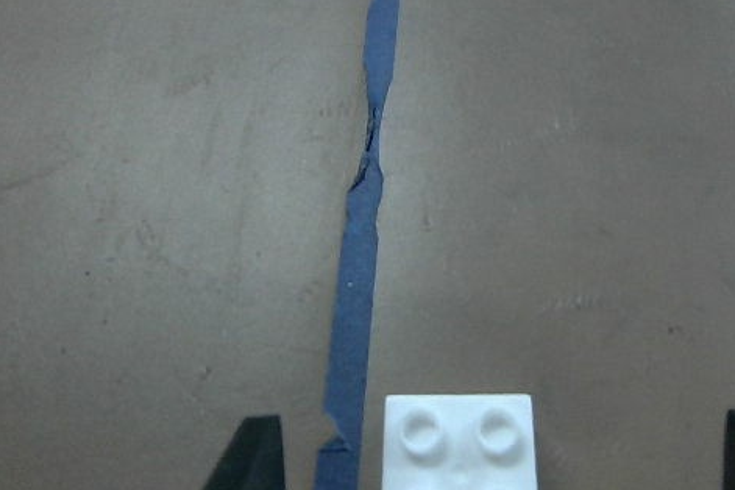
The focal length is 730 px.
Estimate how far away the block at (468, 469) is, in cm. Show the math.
Real size ≈ 3.1 cm
Opposite edges: (383, 469), (534, 469)
Apparent size = 534 − 383 = 151 px
Depth = focal length × real size / apparent size = 730 × 3.1 / 151 = 15.0 cm
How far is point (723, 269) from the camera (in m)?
0.193
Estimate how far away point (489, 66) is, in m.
0.229
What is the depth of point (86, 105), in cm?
22.5
